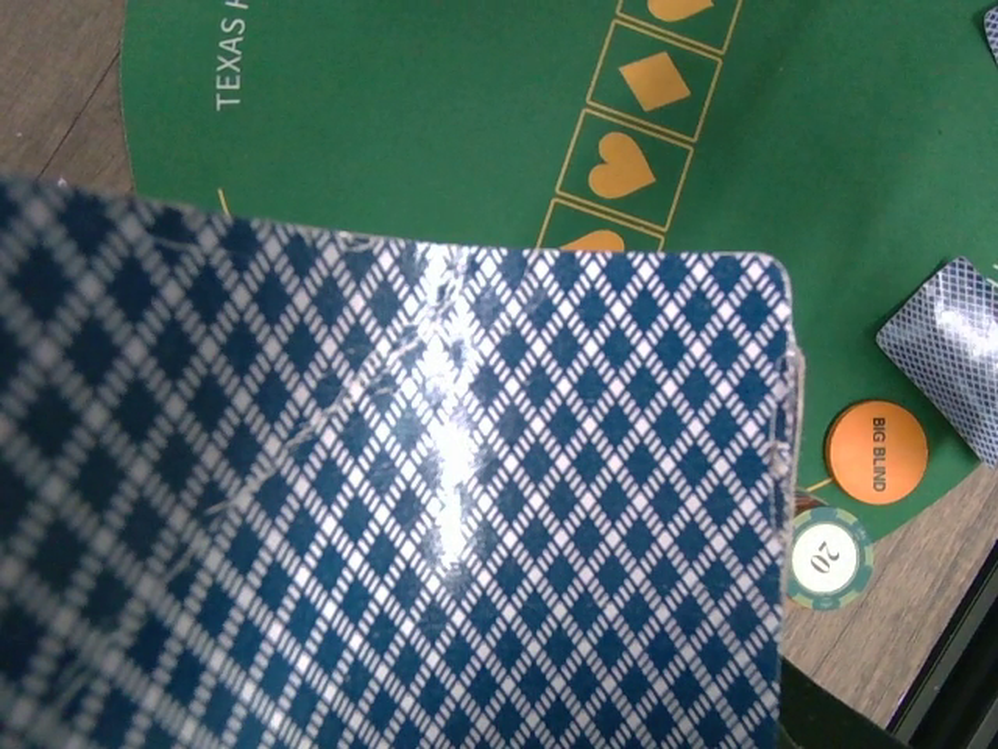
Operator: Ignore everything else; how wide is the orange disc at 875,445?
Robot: 5.0cm
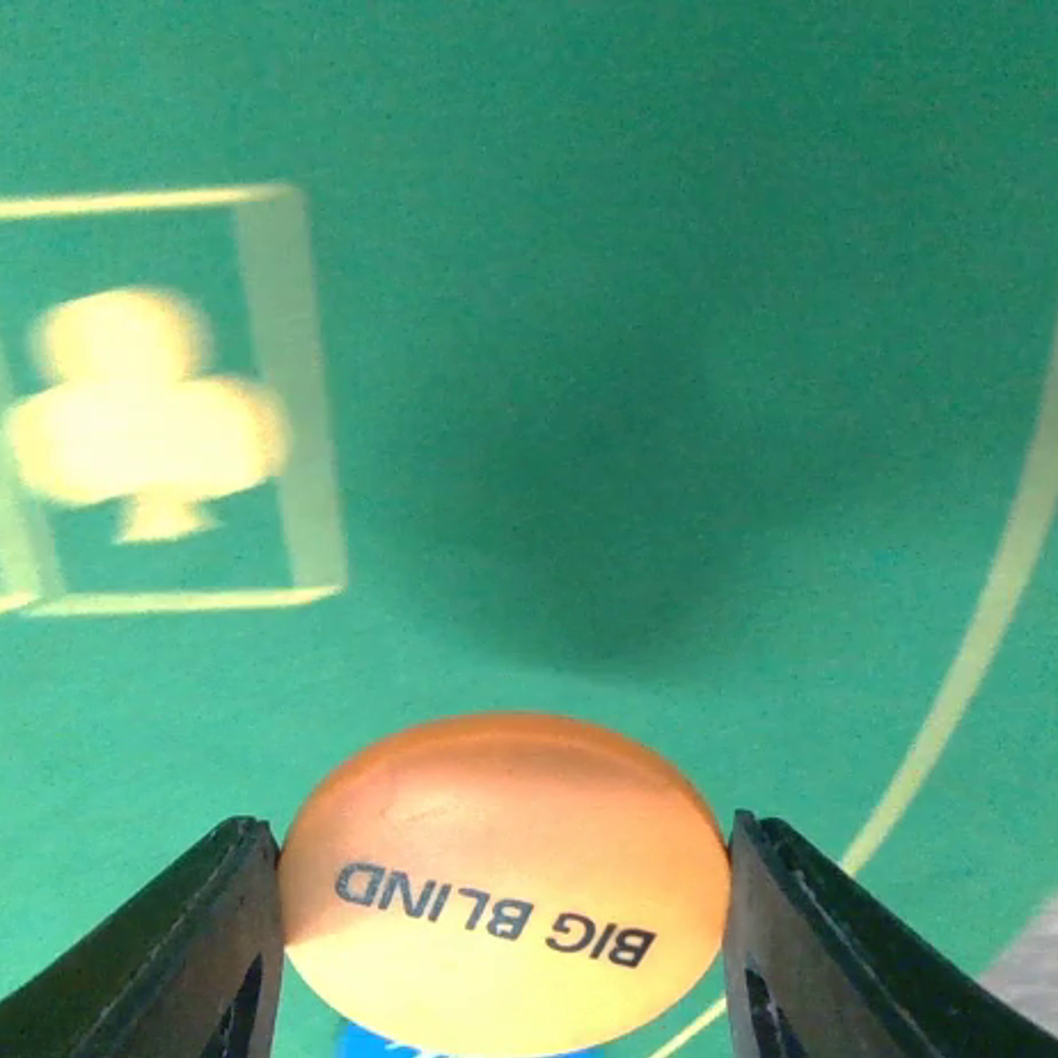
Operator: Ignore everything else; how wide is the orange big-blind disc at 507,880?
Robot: 3.8cm
